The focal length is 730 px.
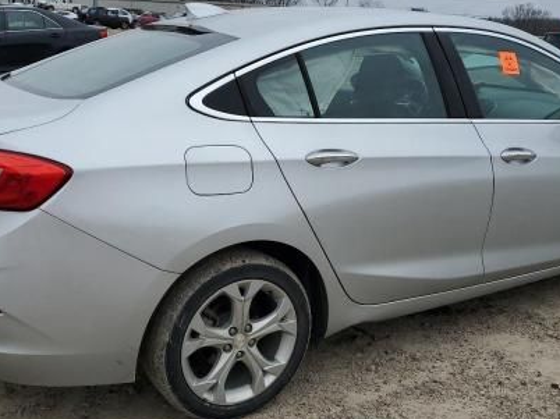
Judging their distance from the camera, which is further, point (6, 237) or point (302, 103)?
point (302, 103)

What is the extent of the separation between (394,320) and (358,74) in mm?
1339

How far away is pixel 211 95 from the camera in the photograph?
2.64 metres

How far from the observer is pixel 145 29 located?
3476 mm

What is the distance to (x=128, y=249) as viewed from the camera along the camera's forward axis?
2.36 meters

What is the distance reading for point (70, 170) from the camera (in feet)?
7.51

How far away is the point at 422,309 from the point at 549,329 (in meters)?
0.85

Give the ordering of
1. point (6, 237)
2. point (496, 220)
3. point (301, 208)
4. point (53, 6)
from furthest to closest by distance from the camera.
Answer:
point (53, 6), point (496, 220), point (301, 208), point (6, 237)

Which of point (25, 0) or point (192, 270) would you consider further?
point (25, 0)

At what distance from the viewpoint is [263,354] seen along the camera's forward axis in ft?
9.36

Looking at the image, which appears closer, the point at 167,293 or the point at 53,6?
the point at 167,293

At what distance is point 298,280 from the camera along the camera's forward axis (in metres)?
2.82

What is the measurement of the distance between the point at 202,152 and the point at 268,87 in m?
0.44

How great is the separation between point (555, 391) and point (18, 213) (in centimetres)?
227

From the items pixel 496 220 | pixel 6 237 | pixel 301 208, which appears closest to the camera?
pixel 6 237

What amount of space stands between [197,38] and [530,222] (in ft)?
5.77

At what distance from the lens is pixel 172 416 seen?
2826mm

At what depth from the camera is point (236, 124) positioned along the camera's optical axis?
2.63 meters

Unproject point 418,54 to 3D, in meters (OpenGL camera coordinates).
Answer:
(0.61, 0.68, -3.25)

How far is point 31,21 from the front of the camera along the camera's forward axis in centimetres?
1225

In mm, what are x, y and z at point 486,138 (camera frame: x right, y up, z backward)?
(920, 315, -3272)

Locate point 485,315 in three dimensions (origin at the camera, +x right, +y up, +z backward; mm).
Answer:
(1083, -558, -3838)

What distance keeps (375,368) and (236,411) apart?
30.5 inches
